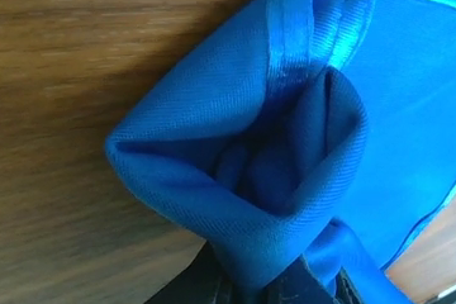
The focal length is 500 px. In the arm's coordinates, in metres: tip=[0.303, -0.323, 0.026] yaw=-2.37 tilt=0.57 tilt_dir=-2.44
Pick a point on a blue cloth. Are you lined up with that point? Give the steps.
Blue cloth: at (316, 132)
Going straight down, the gripper lands at: (236, 202)
Error right in the picture ≈ 0.009 m
Error up in the picture ≈ 0.050 m
Picture right, in the arm's axes = (cos(yaw), sin(yaw)) = (cos(-2.37), sin(-2.37)) = (-0.717, -0.697)
Picture up, in the arm's axes = (-sin(yaw), cos(yaw)) = (0.697, -0.717)
Move = error right × picture right + error up × picture up = 0.009 × (-0.717, -0.697) + 0.050 × (0.697, -0.717) = (0.028, -0.042) m
Goal = tip + move = (0.303, -0.323) + (0.028, -0.042) = (0.331, -0.365) m
Distance to move = √(0.028² + (-0.042)²) = 0.050 m
Lined up (within 0.02 m)? 0.050 ≥ 0.02, so no
